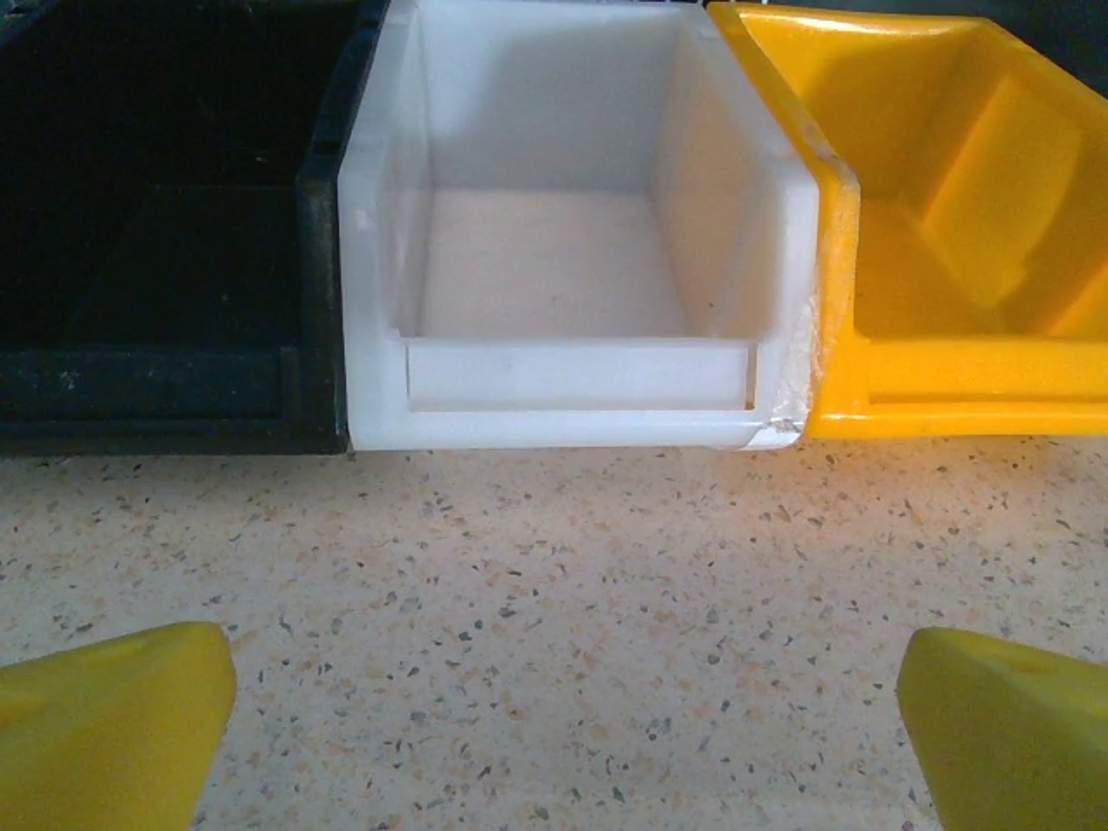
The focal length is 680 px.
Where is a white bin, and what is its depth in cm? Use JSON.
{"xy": [579, 206], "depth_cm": 30.6}
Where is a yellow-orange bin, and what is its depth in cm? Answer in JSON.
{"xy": [1001, 232], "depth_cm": 25.5}
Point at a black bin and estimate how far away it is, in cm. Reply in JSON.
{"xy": [175, 130], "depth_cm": 28.3}
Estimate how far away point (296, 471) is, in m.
0.200
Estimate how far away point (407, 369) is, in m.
0.169
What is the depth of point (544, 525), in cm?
19.2
